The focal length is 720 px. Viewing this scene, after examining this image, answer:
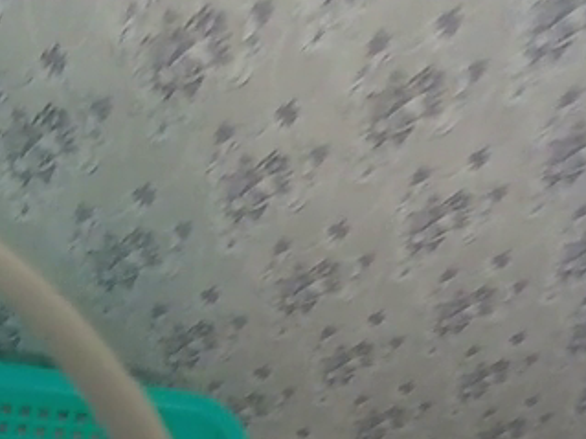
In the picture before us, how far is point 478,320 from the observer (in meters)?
0.503

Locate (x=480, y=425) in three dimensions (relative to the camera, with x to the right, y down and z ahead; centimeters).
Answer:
(15.2, 16.8, 58.9)

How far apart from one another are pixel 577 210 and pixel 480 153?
8.8 centimetres

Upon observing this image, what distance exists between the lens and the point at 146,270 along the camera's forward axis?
414mm

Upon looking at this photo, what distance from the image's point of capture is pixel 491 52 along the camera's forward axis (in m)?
0.373

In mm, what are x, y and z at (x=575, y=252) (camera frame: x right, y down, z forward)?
(181, 22, 480)

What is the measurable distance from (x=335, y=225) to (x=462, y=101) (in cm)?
9.6

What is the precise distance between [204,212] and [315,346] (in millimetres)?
141

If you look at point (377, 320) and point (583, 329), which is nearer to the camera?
point (377, 320)

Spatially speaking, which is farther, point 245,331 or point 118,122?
point 245,331

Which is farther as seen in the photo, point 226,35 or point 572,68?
point 572,68

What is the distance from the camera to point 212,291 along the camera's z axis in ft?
1.430

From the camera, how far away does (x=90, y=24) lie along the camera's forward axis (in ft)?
1.051

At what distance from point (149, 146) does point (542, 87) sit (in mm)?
206

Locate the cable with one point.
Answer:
[114, 392]

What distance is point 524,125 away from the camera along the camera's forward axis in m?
0.407

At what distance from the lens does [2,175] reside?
35.6cm

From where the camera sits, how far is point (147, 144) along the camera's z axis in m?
0.364
